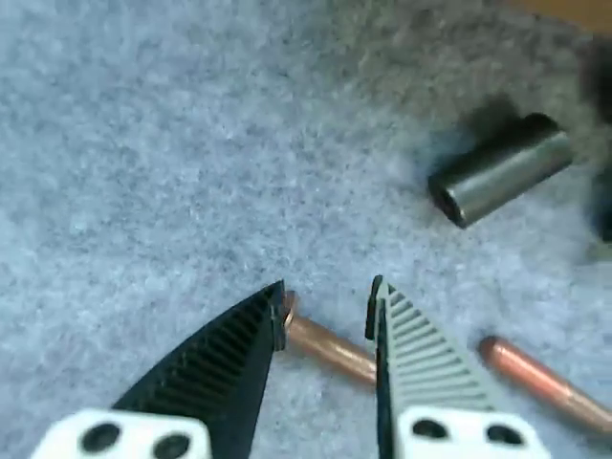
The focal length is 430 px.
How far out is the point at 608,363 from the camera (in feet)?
0.46

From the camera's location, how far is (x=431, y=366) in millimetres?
89

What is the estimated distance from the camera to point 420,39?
4.25 inches

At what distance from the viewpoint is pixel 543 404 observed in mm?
144

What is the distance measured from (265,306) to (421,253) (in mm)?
48

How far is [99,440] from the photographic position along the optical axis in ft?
0.23

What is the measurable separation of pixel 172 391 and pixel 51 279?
0.06m

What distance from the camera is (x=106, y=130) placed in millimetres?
111

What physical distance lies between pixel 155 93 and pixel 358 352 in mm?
94

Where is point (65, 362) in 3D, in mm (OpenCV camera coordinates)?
(-71, 42, 132)

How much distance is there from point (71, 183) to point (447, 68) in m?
0.10

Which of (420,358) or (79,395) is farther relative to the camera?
(79,395)

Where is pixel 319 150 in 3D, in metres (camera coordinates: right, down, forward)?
(0.006, -0.020, 0.115)

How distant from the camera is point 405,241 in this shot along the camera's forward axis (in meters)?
0.12

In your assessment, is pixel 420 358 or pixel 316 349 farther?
pixel 316 349

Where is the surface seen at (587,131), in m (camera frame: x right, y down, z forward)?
(0.078, -0.025, 0.117)

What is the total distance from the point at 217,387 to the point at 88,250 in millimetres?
60

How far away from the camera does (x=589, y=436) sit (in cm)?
14.8

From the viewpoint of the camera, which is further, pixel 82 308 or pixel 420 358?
pixel 82 308

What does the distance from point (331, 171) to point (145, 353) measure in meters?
0.08

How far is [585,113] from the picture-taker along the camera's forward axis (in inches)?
4.56
